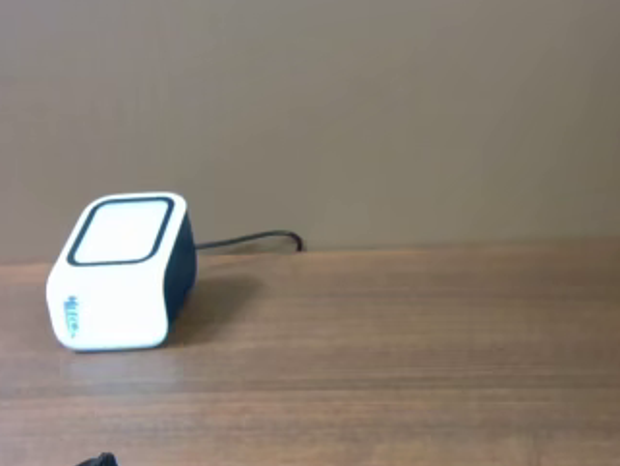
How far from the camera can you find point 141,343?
0.507 metres

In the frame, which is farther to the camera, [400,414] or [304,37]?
[304,37]

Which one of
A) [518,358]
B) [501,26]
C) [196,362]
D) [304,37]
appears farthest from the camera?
[304,37]

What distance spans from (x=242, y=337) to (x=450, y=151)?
0.841 feet

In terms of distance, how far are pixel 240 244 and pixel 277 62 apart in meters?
0.187

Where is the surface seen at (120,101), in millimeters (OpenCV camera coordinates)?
(-169, -120, 622)

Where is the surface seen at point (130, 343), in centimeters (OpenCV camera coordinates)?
(-13.4, 8.5, 50.8)

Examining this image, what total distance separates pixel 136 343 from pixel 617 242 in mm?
440

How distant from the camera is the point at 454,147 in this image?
22.94 inches

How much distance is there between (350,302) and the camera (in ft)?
1.757

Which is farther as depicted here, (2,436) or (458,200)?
(458,200)

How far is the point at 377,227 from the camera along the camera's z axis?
62.9cm

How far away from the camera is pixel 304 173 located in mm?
620

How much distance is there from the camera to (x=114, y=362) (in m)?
0.499

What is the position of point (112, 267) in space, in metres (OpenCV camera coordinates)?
(-0.144, 0.027, 0.504)

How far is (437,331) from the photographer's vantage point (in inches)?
18.62

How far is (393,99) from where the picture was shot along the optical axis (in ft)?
1.890

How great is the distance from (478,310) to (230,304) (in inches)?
8.40

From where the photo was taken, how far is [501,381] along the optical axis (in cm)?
40.2

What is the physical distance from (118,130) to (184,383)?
0.283 m

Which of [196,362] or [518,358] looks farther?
[196,362]

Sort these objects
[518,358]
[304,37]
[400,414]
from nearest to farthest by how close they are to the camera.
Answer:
[400,414], [518,358], [304,37]

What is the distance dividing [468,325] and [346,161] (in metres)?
0.212
